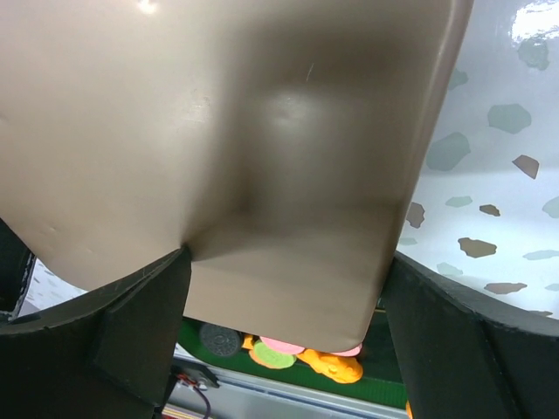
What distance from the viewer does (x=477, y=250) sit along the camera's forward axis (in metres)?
0.184

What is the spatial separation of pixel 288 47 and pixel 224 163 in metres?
0.042

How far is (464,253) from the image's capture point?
188 mm

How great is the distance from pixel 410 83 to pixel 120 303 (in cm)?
8.8

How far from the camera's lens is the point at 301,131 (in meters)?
0.092

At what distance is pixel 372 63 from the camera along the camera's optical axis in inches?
2.98

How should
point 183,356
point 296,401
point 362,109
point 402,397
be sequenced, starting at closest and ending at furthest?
point 362,109 < point 402,397 < point 296,401 < point 183,356

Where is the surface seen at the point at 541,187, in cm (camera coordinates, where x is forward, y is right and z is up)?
(14.6, 11.0, 1.2)

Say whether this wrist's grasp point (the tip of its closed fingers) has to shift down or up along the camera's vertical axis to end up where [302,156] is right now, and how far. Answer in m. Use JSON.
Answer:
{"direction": "up", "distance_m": 0.034}

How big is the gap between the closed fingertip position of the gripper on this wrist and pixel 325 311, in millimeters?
33

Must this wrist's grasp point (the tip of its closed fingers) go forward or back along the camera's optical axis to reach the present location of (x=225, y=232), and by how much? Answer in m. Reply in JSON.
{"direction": "back", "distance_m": 0.018}

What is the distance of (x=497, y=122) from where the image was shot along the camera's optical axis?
0.132m

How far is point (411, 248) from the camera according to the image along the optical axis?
0.650 feet

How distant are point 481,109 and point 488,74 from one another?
14 millimetres

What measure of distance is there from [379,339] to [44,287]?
482 millimetres

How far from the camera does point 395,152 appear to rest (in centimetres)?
9.0

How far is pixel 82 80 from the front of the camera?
0.098 meters

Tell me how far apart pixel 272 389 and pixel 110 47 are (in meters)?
0.507

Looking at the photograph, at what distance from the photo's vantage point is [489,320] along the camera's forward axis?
0.238ft

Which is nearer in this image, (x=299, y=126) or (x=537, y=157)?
(x=299, y=126)

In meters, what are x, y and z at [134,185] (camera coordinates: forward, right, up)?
(0.125, -0.056, 0.011)

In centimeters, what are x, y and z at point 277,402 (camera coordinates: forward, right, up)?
(52.9, -1.4, -29.2)

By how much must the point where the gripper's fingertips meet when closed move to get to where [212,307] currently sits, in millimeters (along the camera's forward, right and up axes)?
(29, -37, -30)

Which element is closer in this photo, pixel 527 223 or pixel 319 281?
pixel 319 281

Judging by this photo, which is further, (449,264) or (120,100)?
(449,264)

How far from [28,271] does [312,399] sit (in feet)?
1.310

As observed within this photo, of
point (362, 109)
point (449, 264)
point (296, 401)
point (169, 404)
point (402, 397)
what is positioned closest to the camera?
point (362, 109)
